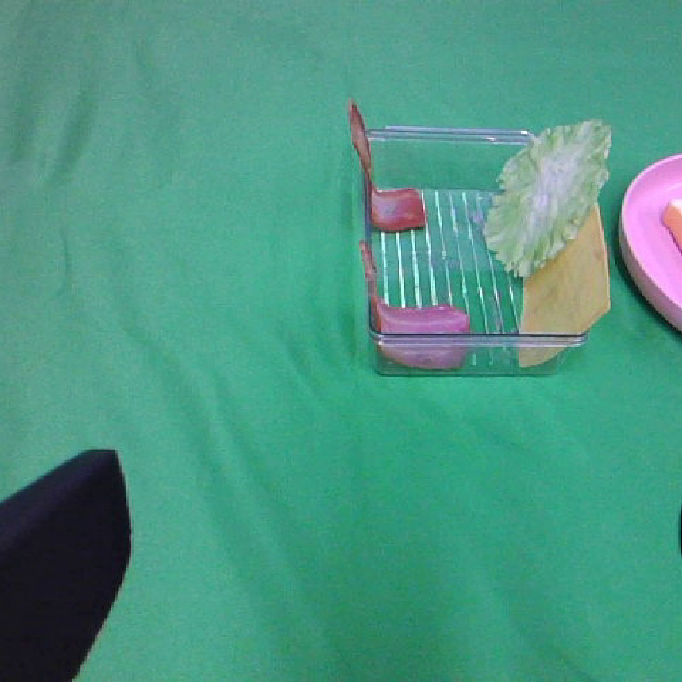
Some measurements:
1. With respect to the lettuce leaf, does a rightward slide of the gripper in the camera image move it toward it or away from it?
Toward it
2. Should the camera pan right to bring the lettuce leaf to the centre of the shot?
Yes
